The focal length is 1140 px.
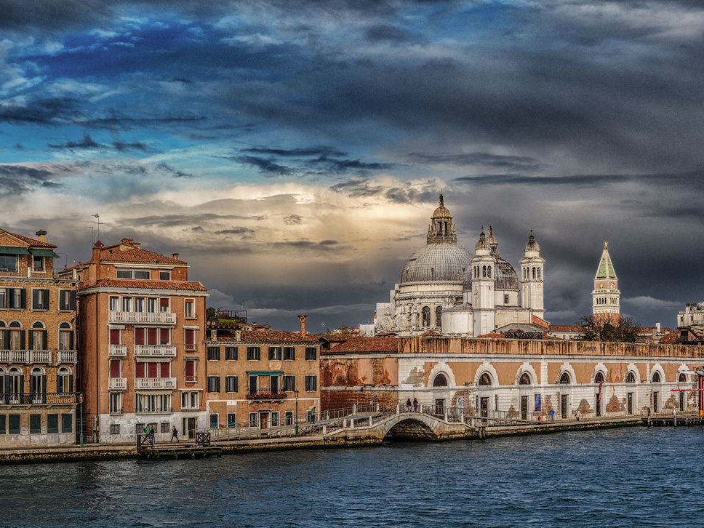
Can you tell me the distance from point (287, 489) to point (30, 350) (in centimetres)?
1951

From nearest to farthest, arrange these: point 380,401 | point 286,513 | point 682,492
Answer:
1. point 286,513
2. point 682,492
3. point 380,401

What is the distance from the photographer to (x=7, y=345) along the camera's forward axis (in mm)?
60627

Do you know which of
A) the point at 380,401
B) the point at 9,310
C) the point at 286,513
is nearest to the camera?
the point at 286,513

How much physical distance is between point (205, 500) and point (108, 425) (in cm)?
1880

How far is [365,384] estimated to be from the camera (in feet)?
261

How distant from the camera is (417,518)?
142 ft

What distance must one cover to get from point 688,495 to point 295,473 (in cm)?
1816

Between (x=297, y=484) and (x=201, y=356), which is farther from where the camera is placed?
(x=201, y=356)

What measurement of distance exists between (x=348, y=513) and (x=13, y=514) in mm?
12361

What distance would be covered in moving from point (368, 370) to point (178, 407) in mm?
18334

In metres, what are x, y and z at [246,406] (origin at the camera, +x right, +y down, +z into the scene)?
(-6.33, 8.57, 68.80)

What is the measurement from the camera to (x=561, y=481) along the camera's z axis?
54.6m

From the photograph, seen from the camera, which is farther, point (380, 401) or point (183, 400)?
point (380, 401)

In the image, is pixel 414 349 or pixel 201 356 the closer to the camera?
pixel 201 356

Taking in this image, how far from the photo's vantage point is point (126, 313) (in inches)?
2499

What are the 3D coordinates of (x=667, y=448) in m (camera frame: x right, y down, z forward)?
(20.38, 11.92, 73.33)

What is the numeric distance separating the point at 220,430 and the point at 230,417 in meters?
1.27

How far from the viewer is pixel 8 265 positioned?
6159 centimetres

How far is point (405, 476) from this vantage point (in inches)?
2192

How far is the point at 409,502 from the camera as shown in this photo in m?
46.8

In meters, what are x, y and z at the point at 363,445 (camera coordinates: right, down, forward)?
(0.70, 11.21, 70.49)

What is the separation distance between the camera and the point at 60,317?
6249 centimetres
